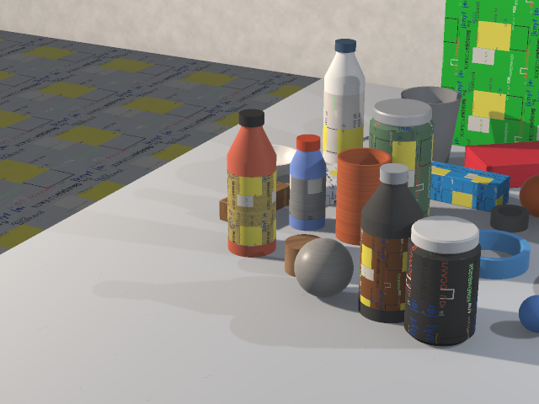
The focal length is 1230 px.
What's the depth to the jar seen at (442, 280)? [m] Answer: 1.25m
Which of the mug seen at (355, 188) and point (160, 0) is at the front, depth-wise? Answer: the mug seen at (355, 188)
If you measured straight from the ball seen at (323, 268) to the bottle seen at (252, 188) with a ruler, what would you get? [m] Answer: 0.16m
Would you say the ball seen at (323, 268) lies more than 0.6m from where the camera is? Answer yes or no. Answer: yes
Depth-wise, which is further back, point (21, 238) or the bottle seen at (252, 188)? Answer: point (21, 238)
